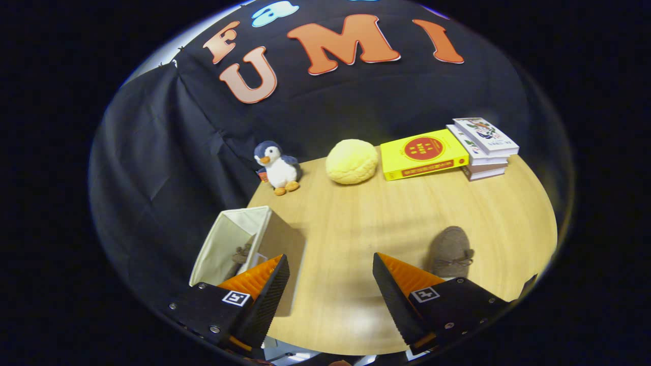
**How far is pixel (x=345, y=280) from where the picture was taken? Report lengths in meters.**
0.311 meters

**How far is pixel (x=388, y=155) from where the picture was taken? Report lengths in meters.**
0.509 meters

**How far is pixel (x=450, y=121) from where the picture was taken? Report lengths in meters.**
0.483 meters

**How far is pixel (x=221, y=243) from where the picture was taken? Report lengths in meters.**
0.352 meters

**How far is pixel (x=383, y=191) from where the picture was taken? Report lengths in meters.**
0.458 meters

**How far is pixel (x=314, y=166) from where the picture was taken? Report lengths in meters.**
0.694 meters

